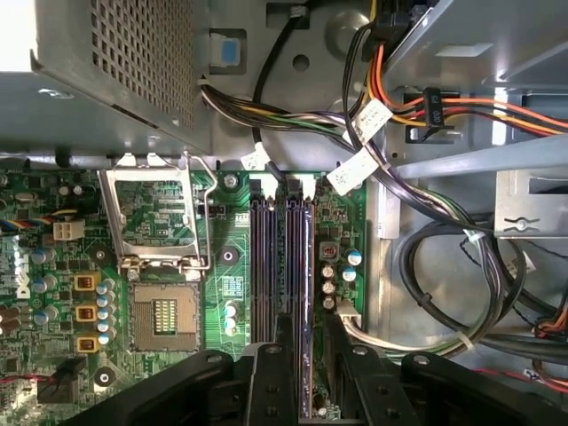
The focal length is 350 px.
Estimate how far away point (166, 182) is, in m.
0.20
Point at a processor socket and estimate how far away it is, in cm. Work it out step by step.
Location: (164, 311)
Endpoints: (131, 317), (198, 317)
Apparent size = 198 − 131 = 67 px
Real size ≈ 3.9 cm
Depth = focal length × real size / apparent size = 350 × 3.9 / 67 = 20.4 cm
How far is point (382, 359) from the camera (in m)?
0.11
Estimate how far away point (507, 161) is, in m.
0.10
